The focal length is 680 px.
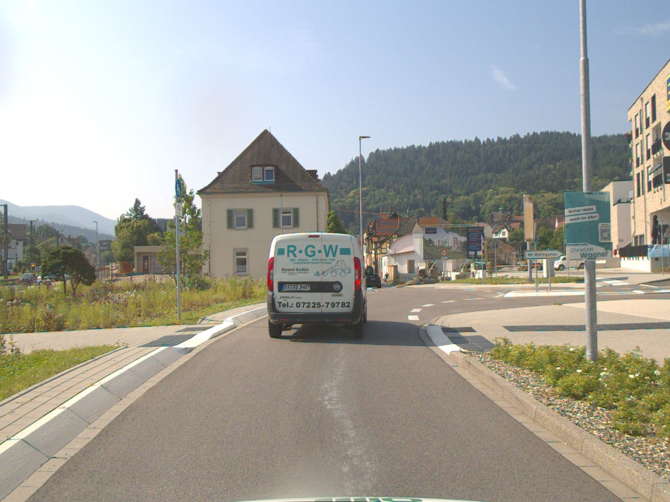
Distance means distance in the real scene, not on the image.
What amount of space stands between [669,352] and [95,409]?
8.02 m

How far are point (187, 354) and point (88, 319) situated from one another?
19.1 ft

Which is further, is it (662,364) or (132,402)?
(662,364)

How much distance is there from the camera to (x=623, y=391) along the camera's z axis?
6.79 meters

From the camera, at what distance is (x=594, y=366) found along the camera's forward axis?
307 inches

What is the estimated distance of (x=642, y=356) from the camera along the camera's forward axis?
28.9 ft

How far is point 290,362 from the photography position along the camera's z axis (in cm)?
942

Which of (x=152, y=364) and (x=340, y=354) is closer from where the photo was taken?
(x=152, y=364)

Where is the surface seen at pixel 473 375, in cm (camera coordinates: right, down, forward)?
(174, 149, 850)

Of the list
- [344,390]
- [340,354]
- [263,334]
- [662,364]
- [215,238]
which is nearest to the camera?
[344,390]

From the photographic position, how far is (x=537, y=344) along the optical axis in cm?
979

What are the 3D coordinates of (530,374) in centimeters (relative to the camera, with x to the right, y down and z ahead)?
(234, 141, 812)

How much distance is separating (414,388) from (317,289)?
417 cm

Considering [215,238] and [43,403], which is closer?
[43,403]

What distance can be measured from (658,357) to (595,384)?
8.09ft

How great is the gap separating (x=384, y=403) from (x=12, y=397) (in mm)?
3613

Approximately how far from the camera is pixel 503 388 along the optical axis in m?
7.39

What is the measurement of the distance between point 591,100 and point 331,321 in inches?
208

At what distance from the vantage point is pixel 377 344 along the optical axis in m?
11.3

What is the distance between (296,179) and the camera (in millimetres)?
62911

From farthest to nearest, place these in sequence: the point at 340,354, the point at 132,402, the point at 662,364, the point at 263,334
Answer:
the point at 263,334
the point at 340,354
the point at 662,364
the point at 132,402

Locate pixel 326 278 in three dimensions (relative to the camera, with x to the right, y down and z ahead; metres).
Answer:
(-0.15, 0.46, 11.71)

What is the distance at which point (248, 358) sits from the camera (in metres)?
9.80
